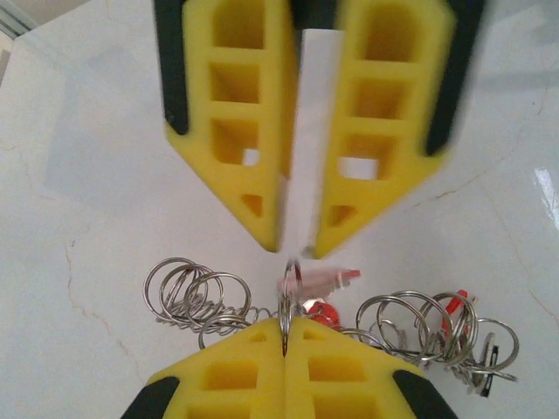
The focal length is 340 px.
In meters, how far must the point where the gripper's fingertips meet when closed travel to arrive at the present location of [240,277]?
0.186

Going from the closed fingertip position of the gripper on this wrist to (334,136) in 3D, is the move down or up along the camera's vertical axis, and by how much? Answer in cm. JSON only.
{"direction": "up", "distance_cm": 5.0}

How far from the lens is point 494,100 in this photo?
0.249m

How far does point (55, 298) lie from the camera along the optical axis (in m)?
0.343

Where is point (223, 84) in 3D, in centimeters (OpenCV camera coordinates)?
(-1.3, -2.9, 7.9)

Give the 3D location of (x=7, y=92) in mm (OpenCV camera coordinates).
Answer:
(-428, -184, 534)

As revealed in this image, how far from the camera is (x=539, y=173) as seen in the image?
22.2 cm

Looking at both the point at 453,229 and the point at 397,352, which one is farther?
the point at 453,229

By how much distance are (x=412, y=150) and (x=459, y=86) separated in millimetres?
15

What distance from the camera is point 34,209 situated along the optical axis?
0.406m

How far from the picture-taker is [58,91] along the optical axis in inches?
18.87

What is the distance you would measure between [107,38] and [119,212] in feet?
0.933

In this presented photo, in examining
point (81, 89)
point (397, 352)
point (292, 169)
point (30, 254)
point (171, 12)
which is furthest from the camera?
point (81, 89)

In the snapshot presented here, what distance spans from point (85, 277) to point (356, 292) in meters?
0.267

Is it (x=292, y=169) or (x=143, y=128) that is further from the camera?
(x=143, y=128)

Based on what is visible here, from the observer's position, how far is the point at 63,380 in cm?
30.6

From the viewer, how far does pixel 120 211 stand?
1.157ft

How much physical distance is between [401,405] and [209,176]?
59 millimetres

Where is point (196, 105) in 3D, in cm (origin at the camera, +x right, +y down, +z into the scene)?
(-1.8, -2.3, 7.5)

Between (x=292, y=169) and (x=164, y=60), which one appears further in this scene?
(x=292, y=169)

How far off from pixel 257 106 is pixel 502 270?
208 millimetres

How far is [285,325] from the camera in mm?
85

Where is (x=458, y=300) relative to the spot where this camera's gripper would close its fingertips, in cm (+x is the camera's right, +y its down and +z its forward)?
(10.7, 2.1, 11.5)

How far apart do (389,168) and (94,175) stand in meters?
0.389

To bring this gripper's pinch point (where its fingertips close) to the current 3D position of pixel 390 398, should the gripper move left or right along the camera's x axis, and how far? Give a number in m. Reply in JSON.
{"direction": "right", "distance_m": 0.017}

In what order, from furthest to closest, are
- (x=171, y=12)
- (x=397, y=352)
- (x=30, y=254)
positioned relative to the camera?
(x=30, y=254)
(x=397, y=352)
(x=171, y=12)

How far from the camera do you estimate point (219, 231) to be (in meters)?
0.299
